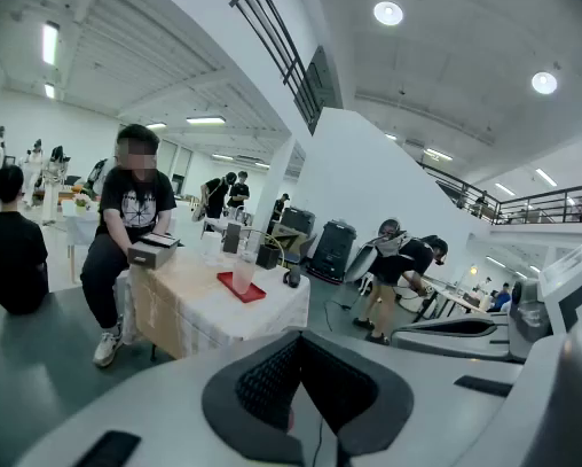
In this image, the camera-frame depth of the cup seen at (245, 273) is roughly 56 cm.
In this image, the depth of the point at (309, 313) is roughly 171 cm.
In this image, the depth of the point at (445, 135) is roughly 328 cm.
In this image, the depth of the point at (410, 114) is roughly 356 cm.
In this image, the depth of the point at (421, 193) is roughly 297 cm.
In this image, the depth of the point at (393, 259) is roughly 141 cm.
